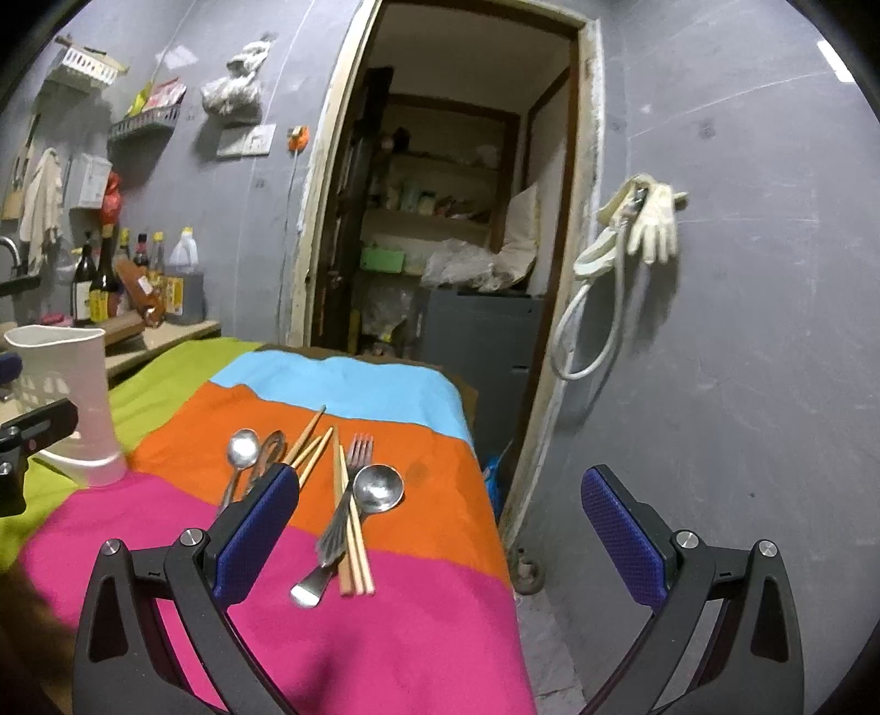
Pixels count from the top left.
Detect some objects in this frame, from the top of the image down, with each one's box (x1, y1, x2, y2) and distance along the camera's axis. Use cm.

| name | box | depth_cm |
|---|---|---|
| white glove | [627, 183, 678, 265] | 54.5 |
| white hose | [550, 219, 629, 381] | 79.2 |
| clear plastic bag | [421, 239, 511, 292] | 131.7 |
| metal spoon | [217, 428, 261, 515] | 27.7 |
| wooden chopstick | [332, 429, 354, 596] | 18.1 |
| metal fork | [316, 435, 373, 566] | 32.9 |
| metal spoon | [290, 465, 404, 608] | 26.9 |
| wooden chopstick | [349, 498, 375, 595] | 19.4 |

